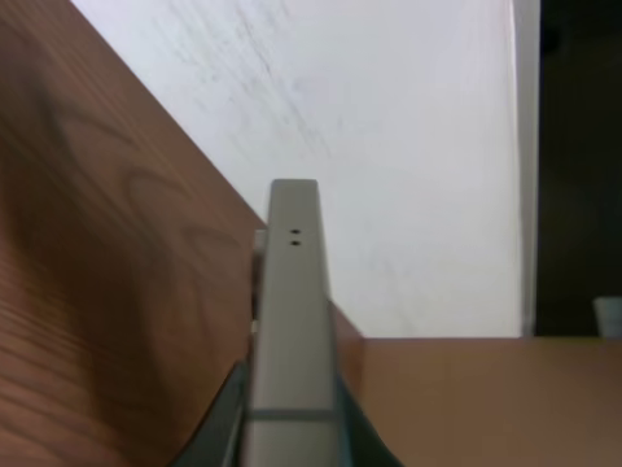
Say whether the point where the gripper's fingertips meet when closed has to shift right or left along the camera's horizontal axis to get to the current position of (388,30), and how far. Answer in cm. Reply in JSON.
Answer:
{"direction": "right", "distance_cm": 7.0}

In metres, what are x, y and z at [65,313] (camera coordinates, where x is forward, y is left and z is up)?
(0.344, 0.205, -0.067)

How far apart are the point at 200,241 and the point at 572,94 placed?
48.4cm

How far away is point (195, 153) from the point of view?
522 mm

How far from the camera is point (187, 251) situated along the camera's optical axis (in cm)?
49.4

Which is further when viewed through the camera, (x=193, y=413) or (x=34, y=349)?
(x=193, y=413)

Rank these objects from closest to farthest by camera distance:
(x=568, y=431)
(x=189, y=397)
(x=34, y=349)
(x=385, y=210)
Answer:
1. (x=34, y=349)
2. (x=189, y=397)
3. (x=385, y=210)
4. (x=568, y=431)

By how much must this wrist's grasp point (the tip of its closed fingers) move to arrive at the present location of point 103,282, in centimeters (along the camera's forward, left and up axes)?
(28.6, 18.8, -1.1)

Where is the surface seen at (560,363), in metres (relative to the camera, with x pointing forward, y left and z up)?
(0.900, -0.528, -0.276)

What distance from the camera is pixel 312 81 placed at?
0.42m

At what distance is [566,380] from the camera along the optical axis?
2.877ft

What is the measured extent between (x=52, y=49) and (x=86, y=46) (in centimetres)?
3.9

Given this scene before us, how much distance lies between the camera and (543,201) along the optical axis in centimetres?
68.5

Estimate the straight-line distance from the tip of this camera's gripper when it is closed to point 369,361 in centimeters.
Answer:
101.9

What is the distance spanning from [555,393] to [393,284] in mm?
417

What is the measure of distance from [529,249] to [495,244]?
0.07m

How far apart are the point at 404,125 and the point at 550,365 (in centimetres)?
72.3

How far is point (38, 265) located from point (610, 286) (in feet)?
3.41

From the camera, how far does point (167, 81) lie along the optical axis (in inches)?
17.38

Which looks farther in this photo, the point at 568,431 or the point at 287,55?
the point at 568,431

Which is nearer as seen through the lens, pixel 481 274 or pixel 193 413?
pixel 193 413

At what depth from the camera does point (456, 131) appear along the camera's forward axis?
0.46m

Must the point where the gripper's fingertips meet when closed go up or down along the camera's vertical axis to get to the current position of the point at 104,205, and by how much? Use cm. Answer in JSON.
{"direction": "up", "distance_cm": 6.0}

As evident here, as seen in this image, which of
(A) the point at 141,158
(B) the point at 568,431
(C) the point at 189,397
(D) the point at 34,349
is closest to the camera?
(D) the point at 34,349

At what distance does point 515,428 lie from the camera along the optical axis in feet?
2.84

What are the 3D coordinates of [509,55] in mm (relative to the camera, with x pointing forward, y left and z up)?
(377, -176, 158)

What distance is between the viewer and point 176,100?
0.47 meters
